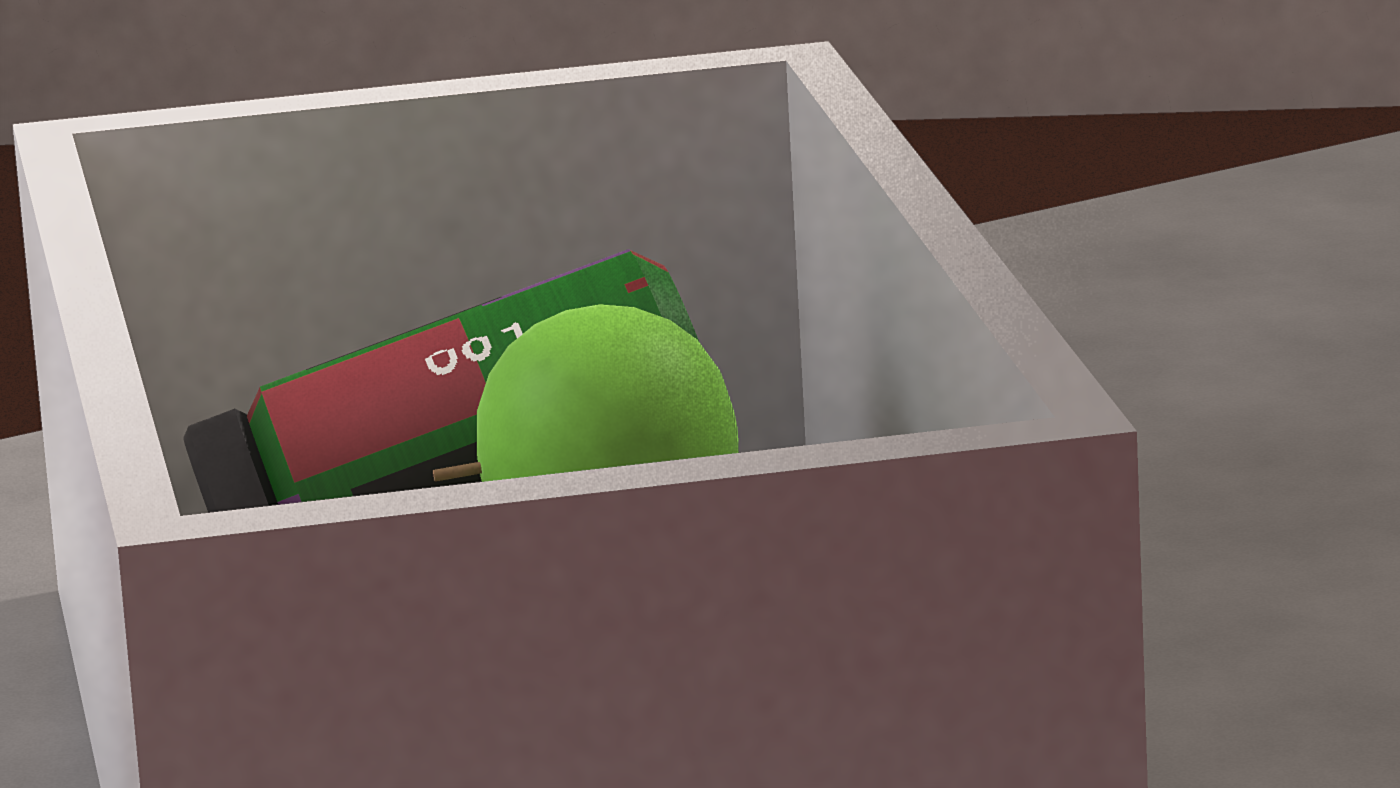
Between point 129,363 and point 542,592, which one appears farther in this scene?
point 129,363

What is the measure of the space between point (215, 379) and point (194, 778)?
289mm

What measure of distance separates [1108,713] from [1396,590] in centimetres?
23.8

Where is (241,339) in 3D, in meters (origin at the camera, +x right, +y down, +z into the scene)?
(-0.111, -0.013, 1.368)

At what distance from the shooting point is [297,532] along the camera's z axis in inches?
42.56

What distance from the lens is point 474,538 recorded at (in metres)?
1.088

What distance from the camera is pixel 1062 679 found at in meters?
1.120

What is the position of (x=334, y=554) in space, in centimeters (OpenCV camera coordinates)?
(-7.0, 3.1, 108.4)

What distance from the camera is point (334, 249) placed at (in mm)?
1366

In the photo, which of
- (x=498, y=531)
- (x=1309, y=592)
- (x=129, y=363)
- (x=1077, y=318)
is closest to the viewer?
(x=498, y=531)

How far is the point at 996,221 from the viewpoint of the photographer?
5.376ft

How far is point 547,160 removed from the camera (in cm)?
136.8

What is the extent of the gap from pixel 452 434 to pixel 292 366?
0.145m

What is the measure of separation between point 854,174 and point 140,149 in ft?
0.579

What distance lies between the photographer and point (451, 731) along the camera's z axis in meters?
1.100

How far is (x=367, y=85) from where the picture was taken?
4609 millimetres

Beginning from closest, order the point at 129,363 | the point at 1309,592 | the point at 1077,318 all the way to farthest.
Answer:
the point at 129,363 → the point at 1309,592 → the point at 1077,318

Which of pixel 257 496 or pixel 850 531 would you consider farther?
pixel 257 496

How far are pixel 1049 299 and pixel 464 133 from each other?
0.259 meters

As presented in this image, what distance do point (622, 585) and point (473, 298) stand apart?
0.947 ft

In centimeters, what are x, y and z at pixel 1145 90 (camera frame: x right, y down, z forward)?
(35.9, -24.5, 455.5)

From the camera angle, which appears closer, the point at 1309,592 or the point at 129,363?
the point at 129,363

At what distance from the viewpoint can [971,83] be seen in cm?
456.5
